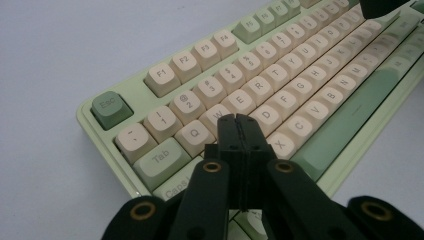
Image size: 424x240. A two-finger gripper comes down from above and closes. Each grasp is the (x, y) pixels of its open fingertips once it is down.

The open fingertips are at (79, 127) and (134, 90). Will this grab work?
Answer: Yes

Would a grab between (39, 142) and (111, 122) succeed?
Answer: No

